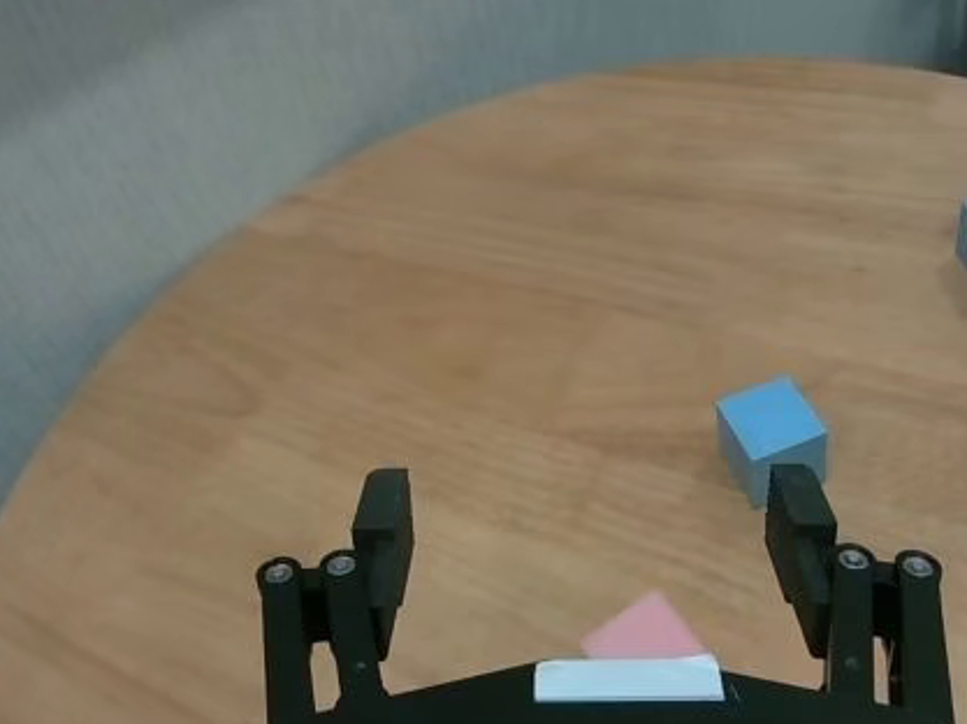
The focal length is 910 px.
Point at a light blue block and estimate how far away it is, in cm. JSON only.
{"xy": [771, 425], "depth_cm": 32.8}
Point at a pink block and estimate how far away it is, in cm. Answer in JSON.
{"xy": [648, 630], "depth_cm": 28.0}
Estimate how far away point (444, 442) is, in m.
0.389
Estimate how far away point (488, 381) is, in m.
0.411
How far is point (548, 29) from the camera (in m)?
0.688
